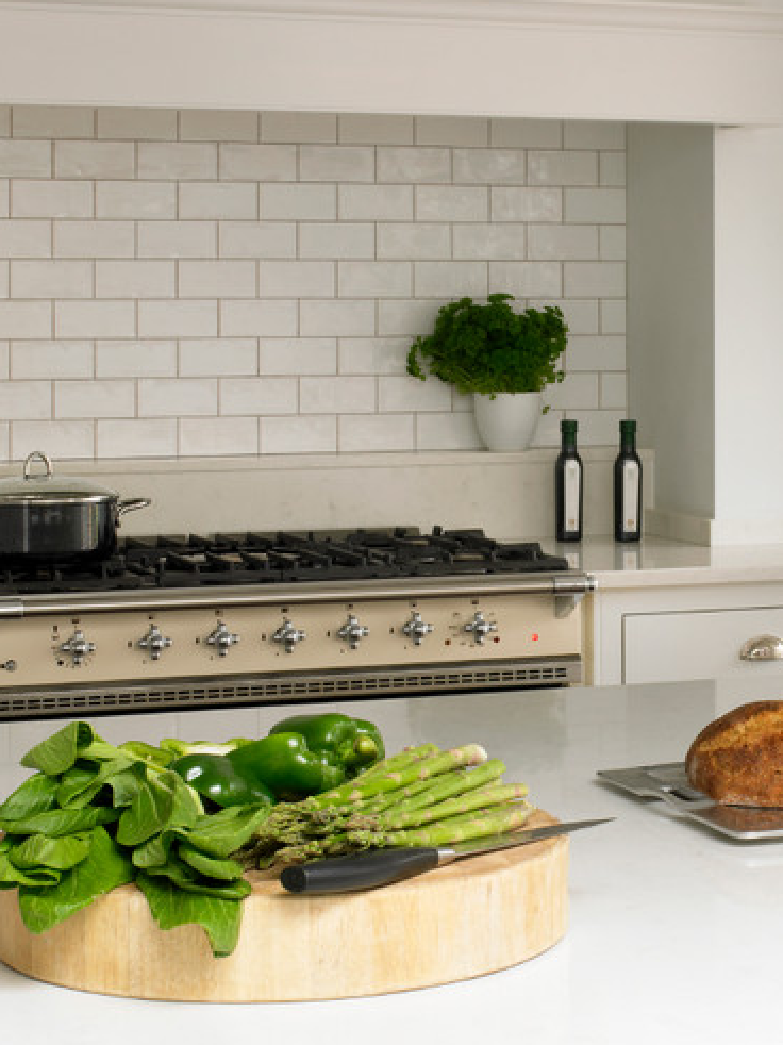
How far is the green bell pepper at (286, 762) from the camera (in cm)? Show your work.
Opposite edges: (228, 757), (345, 775)
Real size parallel to the image plane ≈ 9.2 cm
Apparent size = √((345 − 228)² + (775 − 757)²) = 118 px
Focal length ≈ 2090 px
Distance = focal length × real size ÷ apparent size = 2090 × 9.2 ÷ 118 = 162.9 cm
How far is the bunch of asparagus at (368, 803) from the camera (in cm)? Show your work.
Opposite edges: (240, 854), (531, 812)
Real size parallel to the image plane ≈ 21.4 cm
Apparent size = √((531 − 240)² + (854 − 812)²) = 294 px
Distance = focal length × real size ÷ apparent size = 2090 × 21.4 ÷ 294 = 152.1 cm
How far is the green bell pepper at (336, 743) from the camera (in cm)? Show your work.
Opposite edges: (289, 717), (372, 765)
Real size parallel to the image plane ≈ 7.9 cm
Apparent size = √((372 − 289)² + (765 − 717)²) = 96 px
Distance = focal length × real size ÷ apparent size = 2090 × 7.9 ÷ 96 = 172.0 cm
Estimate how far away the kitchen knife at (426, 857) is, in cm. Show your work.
Opposite edges: (280, 876), (612, 819)
Real size parallel to the image plane ≈ 22.6 cm
Apparent size = √((612 − 280)² + (876 − 819)²) = 337 px
Distance = focal length × real size ÷ apparent size = 2090 × 22.6 ÷ 337 = 140.2 cm
